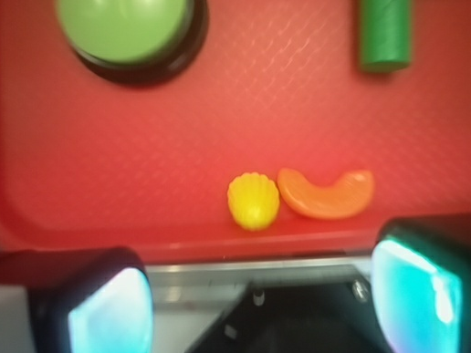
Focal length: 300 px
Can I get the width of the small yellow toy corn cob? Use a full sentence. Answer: The real-world width of the small yellow toy corn cob is close to 2.9 cm.
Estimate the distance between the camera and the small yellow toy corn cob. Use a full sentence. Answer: The depth of the small yellow toy corn cob is 16.2 cm.
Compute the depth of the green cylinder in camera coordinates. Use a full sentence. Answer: Looking through the camera, the green cylinder is about 16.5 cm away.
